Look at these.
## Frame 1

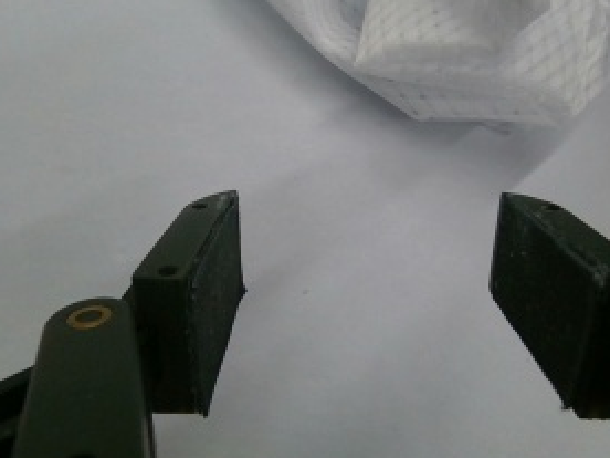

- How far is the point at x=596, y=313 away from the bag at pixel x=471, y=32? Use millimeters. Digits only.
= 107
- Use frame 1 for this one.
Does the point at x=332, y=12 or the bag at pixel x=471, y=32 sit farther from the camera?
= point at x=332, y=12
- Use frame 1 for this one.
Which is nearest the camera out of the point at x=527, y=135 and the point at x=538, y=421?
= point at x=538, y=421
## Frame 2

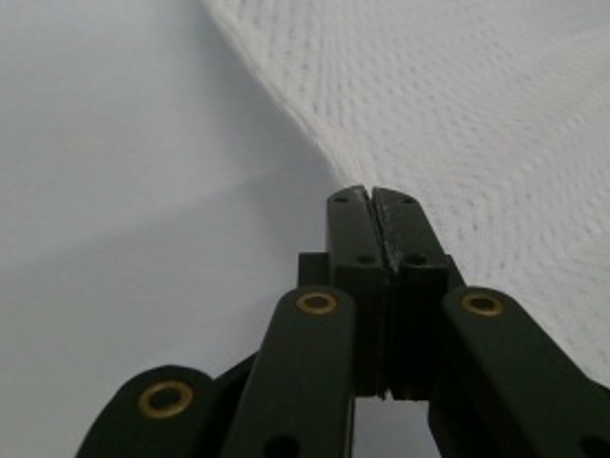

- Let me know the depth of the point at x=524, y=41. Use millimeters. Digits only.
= 214
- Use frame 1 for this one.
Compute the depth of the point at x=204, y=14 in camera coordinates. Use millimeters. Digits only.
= 181
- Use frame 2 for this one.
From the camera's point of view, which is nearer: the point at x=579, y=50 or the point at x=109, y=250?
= point at x=109, y=250
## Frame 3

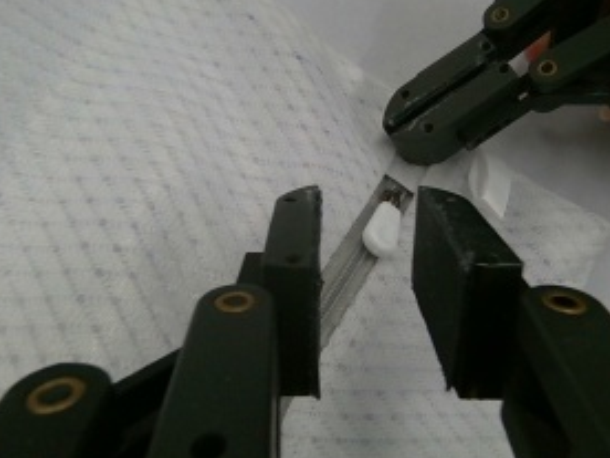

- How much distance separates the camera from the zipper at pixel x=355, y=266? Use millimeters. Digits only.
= 142
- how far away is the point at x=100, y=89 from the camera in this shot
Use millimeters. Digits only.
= 137
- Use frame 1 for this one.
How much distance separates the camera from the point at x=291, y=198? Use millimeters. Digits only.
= 164
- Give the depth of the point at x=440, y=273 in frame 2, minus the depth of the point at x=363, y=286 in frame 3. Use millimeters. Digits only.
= -59
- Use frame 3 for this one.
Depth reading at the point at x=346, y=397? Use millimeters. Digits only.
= 127
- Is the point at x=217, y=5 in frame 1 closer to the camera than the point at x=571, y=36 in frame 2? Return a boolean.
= true
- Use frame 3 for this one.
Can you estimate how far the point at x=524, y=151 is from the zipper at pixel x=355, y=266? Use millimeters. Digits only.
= 94
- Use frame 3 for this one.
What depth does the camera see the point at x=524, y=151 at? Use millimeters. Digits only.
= 186
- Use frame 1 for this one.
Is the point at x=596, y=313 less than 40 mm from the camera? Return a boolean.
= false
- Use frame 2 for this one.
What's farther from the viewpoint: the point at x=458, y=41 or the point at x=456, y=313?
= point at x=458, y=41
